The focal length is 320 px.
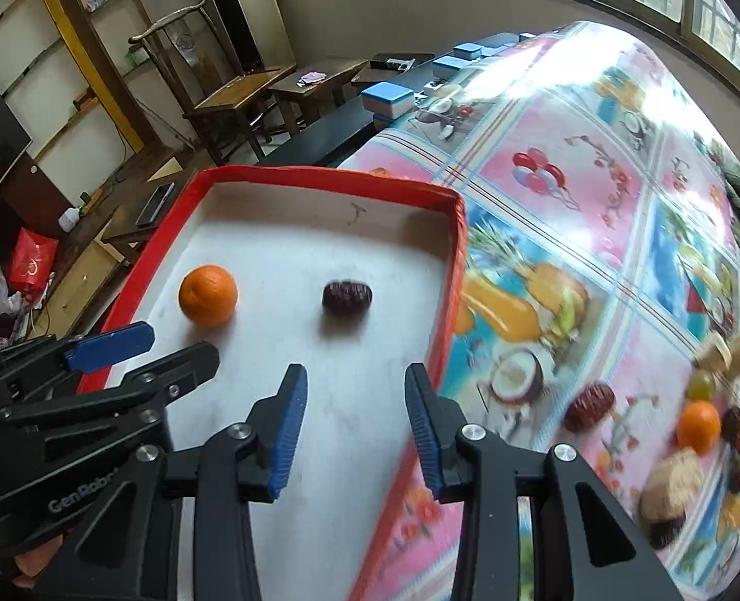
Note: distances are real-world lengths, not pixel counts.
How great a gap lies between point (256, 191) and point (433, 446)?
8.26 inches

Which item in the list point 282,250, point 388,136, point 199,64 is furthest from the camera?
point 199,64

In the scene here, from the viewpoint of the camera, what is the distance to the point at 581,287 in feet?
0.544

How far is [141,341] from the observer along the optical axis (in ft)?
0.471

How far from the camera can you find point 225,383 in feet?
0.526

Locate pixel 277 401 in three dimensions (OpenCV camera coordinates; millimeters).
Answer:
(-28, 31, 91)

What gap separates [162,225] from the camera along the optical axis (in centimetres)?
18.7

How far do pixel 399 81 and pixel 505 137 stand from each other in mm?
176

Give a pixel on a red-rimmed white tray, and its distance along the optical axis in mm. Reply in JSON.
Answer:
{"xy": [453, 285], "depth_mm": 144}

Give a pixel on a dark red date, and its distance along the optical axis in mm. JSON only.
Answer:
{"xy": [346, 296], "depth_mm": 160}

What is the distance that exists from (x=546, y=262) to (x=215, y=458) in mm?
198

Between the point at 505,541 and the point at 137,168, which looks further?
the point at 137,168

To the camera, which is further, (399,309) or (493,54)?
(493,54)

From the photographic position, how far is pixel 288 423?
0.086 metres

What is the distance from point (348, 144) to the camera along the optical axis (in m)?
0.253

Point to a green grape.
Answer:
[701, 385]

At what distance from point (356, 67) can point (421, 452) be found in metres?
1.302

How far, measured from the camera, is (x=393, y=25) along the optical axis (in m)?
0.999

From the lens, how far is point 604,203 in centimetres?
18.9

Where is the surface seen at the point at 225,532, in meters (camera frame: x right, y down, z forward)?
(-0.027, 0.046, 0.044)
